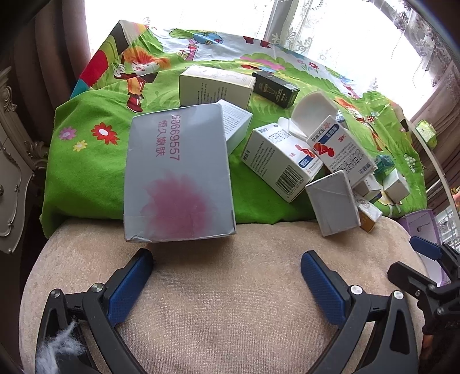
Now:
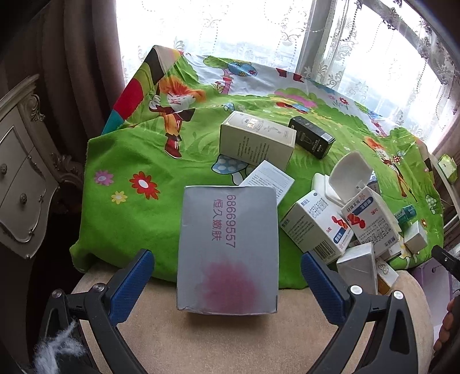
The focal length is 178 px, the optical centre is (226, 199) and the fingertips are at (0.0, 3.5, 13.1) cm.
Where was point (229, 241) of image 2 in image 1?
[172, 155]
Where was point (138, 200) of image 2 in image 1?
[97, 145]
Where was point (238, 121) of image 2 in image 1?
[196, 71]
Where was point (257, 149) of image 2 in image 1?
[215, 94]
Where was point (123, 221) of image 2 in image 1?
[81, 165]
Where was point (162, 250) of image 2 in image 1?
[116, 187]
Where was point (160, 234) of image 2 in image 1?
[115, 172]
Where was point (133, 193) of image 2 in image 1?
[93, 140]
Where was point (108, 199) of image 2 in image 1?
[70, 149]
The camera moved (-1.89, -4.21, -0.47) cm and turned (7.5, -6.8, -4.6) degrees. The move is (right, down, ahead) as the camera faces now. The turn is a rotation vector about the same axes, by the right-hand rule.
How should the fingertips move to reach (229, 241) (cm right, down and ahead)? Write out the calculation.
Same point in image 1: (172, 155)
Lens distortion: small
Corrected for the turn = (172, 155) rotated by (-7.5, 6.8, 4.6) degrees = (198, 177)
Shift in y = 177 − 241 = -64 px
Pixels from centre = 177 − 199 = -22 px
Depth = (focal length × move down − pixels from centre × move ahead) / shift = (178 × (-4.21) − (-22) × (-0.47)) / (-64) = (-749.38 − 10.34) / (-64) = -759.72 / (-64) = 11.9 cm
Right of the camera = (x − centre x) × depth / focal length = (229 − 226) × 11.9 / 178 = 0.2 cm
Down from the camera = (y − centre y) × depth / focal length = (241 − 199) × 11.9 / 178 = 2.8 cm
From the fingertips = (right, down, depth) − fingertips = (0.2, 2.8, 11.9) − (0.0, 3.5, 13.1) = (0.2, -0.7, -1.2) cm
Would closing now pinch that exact spot? yes
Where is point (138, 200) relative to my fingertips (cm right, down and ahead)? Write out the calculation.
Same point in image 1: (97, 145)
Lens distortion: too large to triangulate
Estimated depth ≈ 15.7 cm
Right of the camera ≈ -8.6 cm
Down from the camera ≈ 0.1 cm
From the fingertips = (right, down, depth) − fingertips = (-8.6, 0.1, 15.7) − (0.0, 3.5, 13.1) = (-8.6, -3.4, 2.6) cm
Would closing now pinch that exact spot? no
